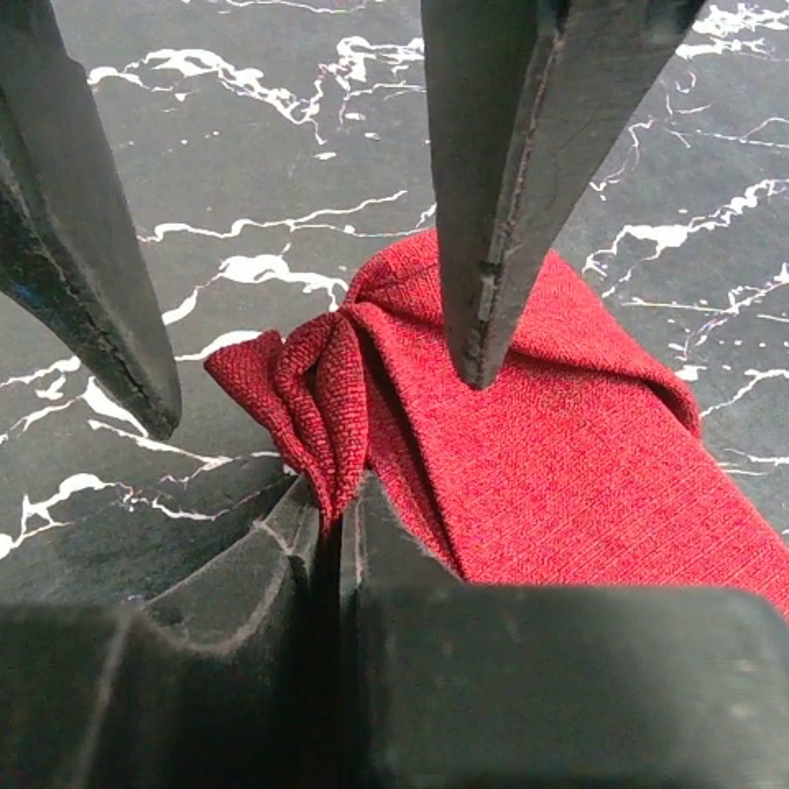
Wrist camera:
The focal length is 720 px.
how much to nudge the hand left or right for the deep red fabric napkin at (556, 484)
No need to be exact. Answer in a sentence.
For the fingers to line up with the deep red fabric napkin at (556, 484), the hand should shift 6 cm to the right.
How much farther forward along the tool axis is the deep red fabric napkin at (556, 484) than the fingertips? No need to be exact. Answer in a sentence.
Projected onto the approach axis, the distance from the fingertips to the deep red fabric napkin at (556, 484) comes to 2 cm.
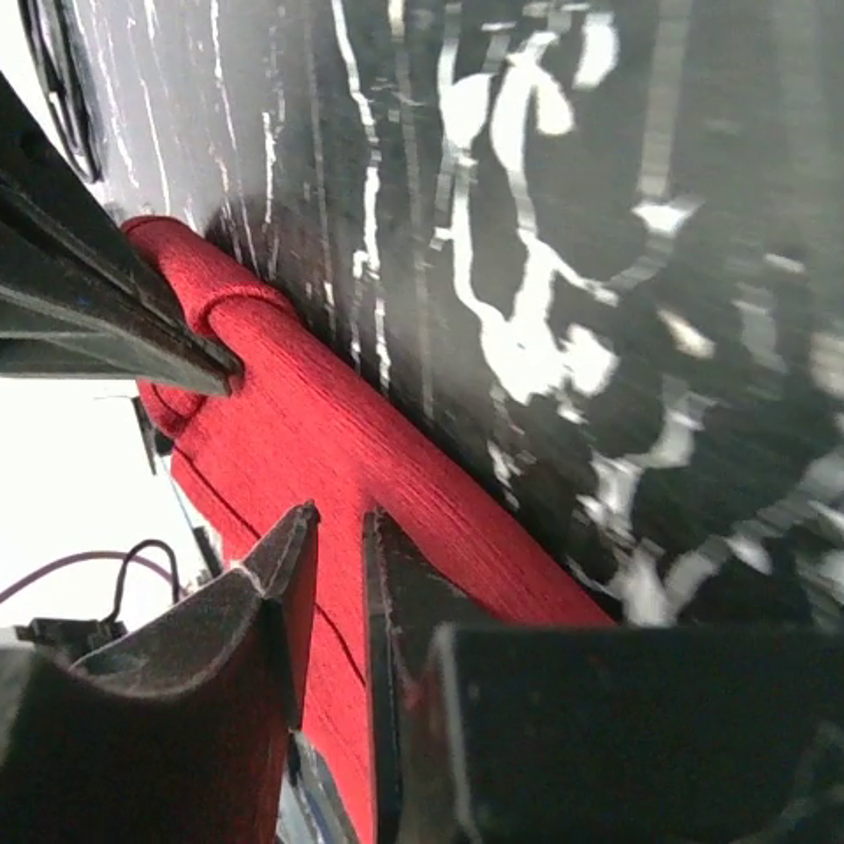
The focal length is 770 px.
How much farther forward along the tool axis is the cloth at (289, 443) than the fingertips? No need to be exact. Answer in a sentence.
Projected onto the approach axis, the distance from the fingertips to the cloth at (289, 443) comes to 3 cm.
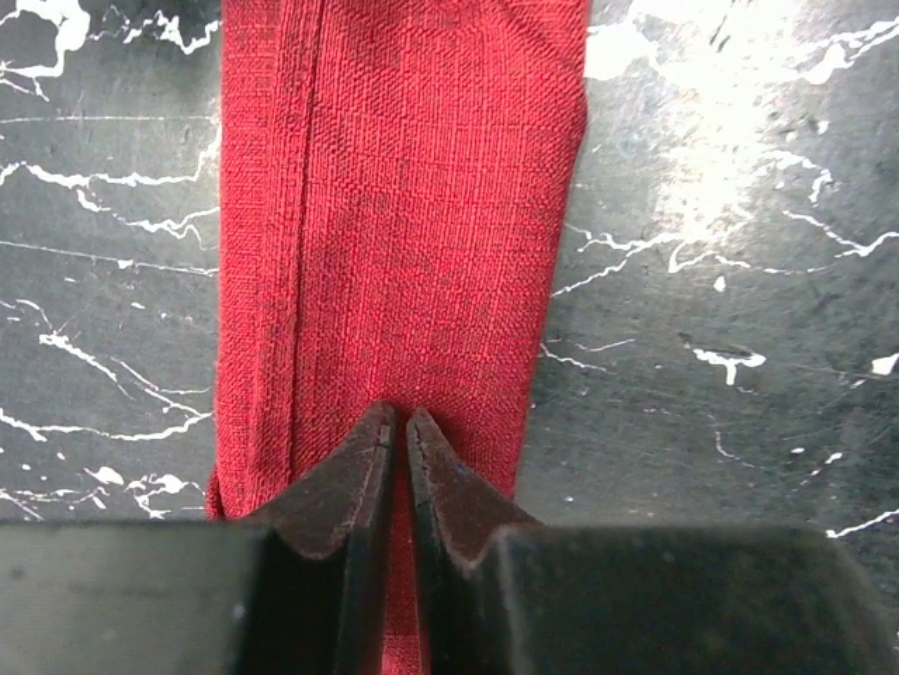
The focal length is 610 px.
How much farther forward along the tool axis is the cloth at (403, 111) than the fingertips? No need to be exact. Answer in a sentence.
Projected onto the approach axis, the distance from the fingertips to the cloth at (403, 111) comes to 5 cm.
